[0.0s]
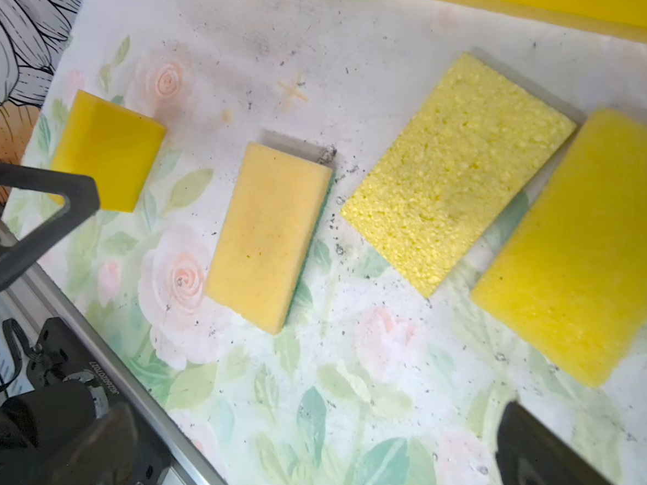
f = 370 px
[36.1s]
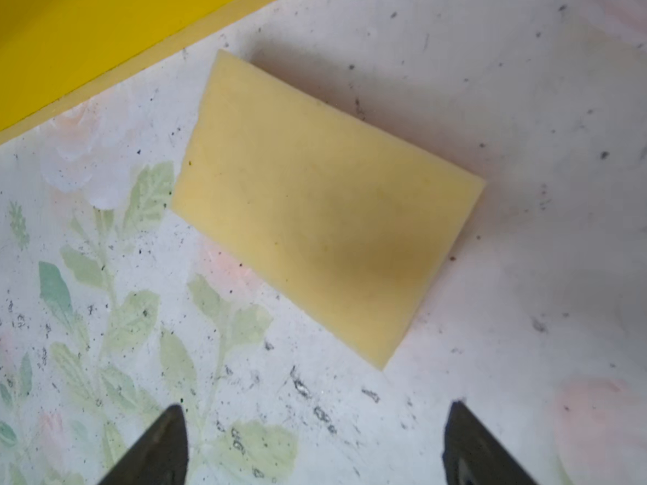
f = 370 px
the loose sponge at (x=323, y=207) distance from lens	5.3 inches
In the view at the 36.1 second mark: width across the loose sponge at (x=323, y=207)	2.8 inches
